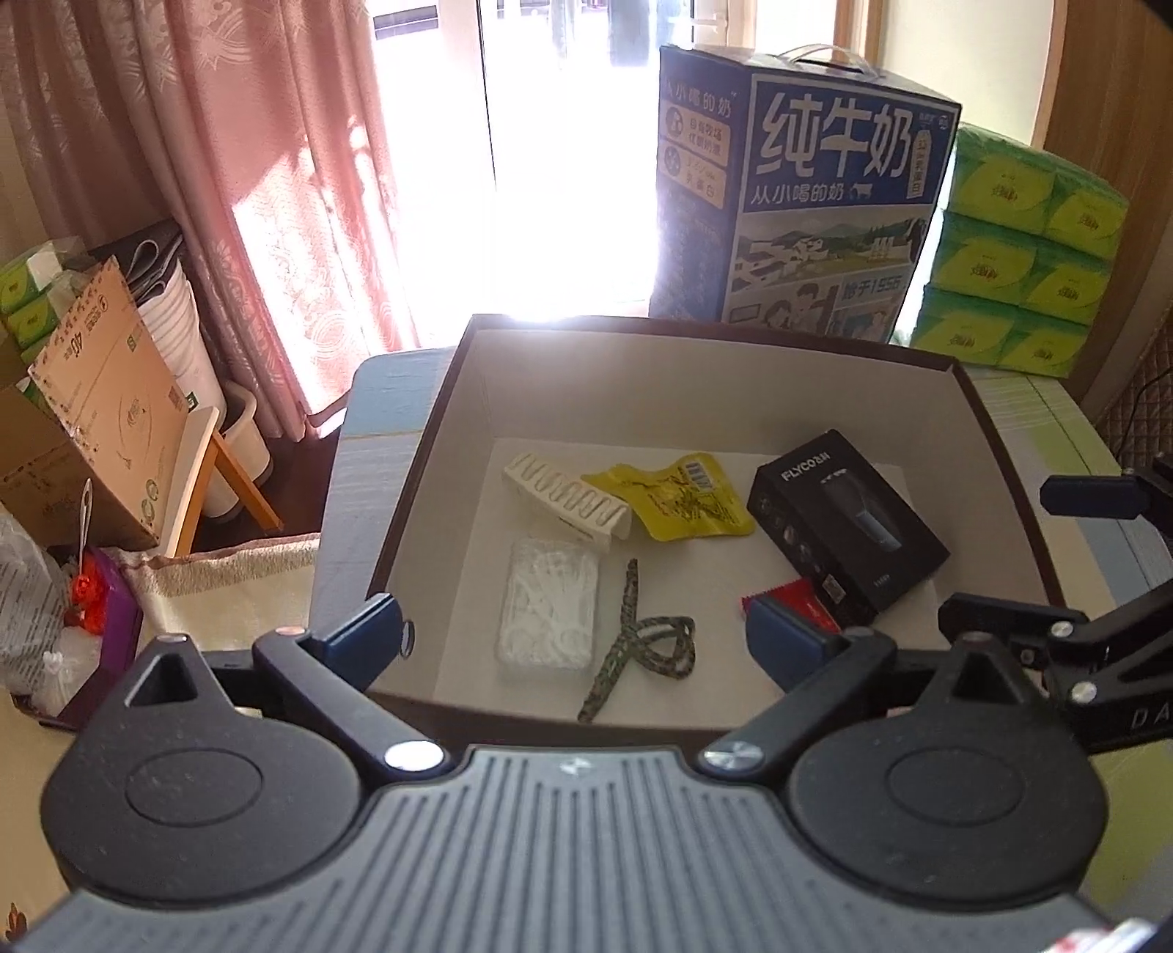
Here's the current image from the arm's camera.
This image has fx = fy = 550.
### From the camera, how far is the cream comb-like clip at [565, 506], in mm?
around 329 millimetres

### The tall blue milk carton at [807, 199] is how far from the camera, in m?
around 0.294 metres

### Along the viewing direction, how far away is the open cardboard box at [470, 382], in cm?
around 34.2 centimetres

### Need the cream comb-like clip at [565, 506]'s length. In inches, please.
around 3.5 inches

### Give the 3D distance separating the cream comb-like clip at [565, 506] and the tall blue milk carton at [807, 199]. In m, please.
around 0.249 metres

